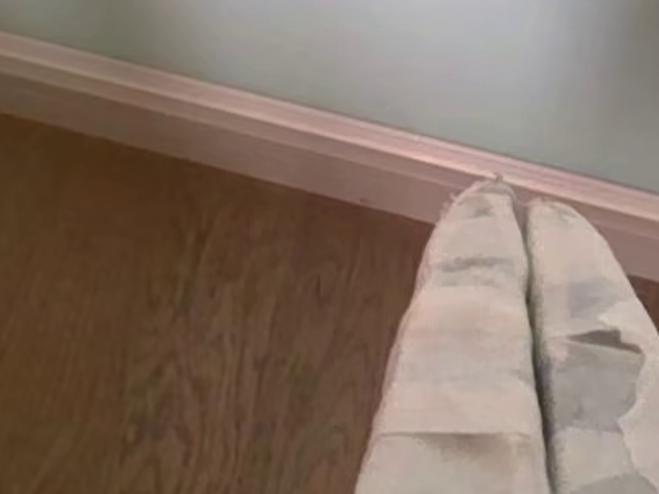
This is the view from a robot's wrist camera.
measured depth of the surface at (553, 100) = 0.659 m.
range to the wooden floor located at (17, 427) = 0.739 m.
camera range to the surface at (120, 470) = 0.725 m.
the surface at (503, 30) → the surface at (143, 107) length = 0.296 m.
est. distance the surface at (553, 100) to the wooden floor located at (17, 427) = 0.423 m.
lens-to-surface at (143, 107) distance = 0.792 m.
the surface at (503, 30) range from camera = 0.616 m.
